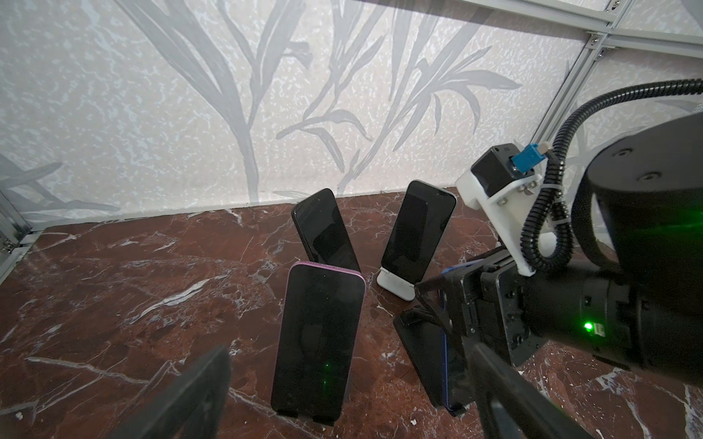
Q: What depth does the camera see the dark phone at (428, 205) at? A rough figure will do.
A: Around 36 cm.
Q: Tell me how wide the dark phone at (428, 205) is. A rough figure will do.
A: About 7 cm, judging by the image.
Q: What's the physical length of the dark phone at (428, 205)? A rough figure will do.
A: Maybe 14 cm.
